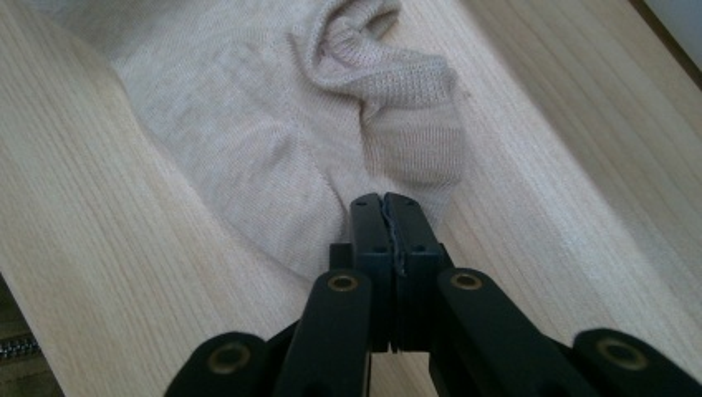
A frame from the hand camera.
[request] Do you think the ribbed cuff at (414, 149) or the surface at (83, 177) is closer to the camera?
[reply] The ribbed cuff at (414, 149)
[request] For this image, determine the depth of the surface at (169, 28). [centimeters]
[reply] 12 centimeters
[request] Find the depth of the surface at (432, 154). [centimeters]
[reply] 10 centimeters
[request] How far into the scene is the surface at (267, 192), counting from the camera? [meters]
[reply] 0.12 meters
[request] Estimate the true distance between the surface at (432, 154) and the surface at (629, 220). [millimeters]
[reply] 69 millimeters
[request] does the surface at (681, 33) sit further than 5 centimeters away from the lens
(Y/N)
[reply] Y
